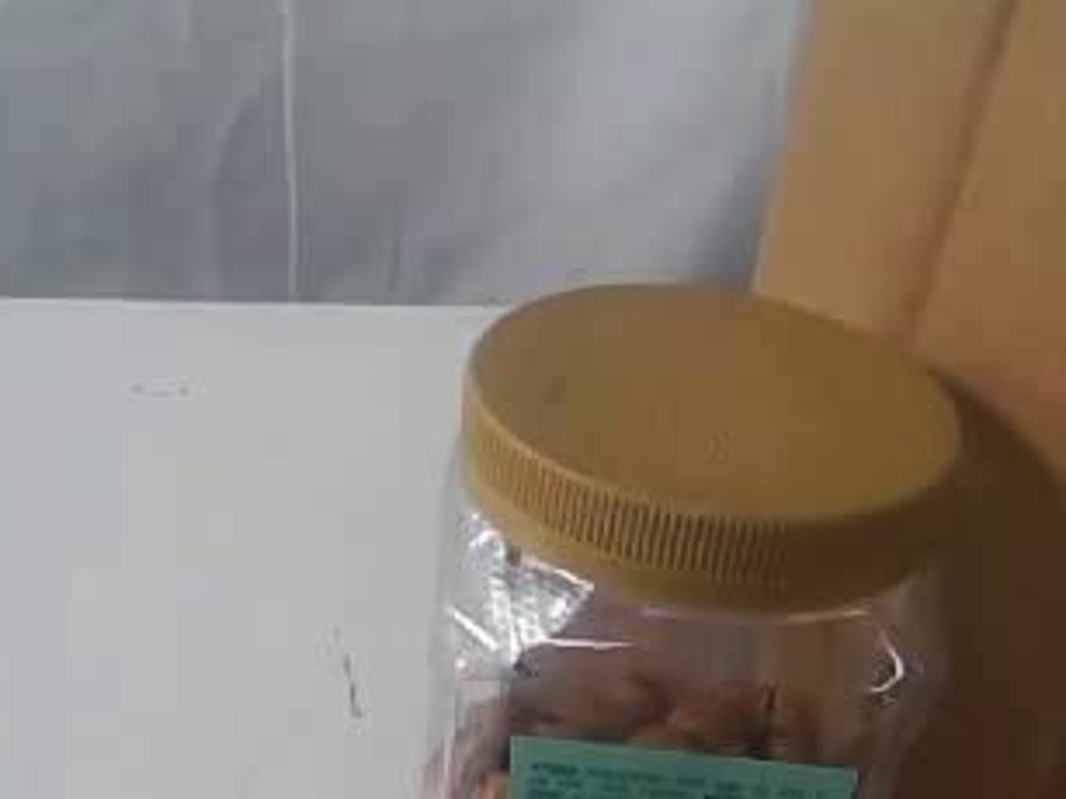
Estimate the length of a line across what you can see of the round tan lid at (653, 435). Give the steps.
True size ≈ 7.6 cm
Endpoints: (466, 389), (938, 506)
Size in the image = √((938 − 466)² + (506 − 389)²) = 486 px
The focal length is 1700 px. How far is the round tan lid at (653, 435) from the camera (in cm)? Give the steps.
Depth = focal length × true size / size in the image = 1700 × 7.6 / 486 = 26.6 cm
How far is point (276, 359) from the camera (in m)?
0.67
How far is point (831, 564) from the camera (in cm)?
25.8
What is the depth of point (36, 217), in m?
0.77
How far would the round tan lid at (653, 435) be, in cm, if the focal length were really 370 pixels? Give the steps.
Depth = focal length × true size / size in the image = 370 × 7.6 / 486 = 5.8 cm
